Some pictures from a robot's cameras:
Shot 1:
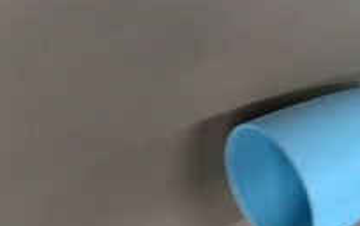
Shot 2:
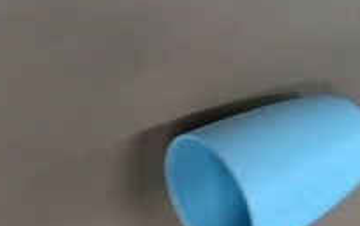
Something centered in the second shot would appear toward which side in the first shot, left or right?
right
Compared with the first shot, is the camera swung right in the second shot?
yes
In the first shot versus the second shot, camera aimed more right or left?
left
